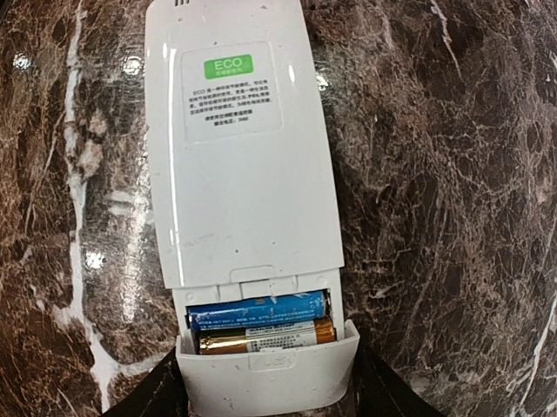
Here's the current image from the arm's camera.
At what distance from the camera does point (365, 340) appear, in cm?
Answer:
10.1 centimeters
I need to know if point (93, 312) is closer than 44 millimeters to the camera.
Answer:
No
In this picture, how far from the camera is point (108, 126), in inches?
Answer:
3.9 inches
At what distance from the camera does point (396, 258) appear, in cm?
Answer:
10.2 centimeters
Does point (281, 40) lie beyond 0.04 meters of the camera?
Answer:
Yes
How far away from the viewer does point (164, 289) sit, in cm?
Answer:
9.9 centimeters
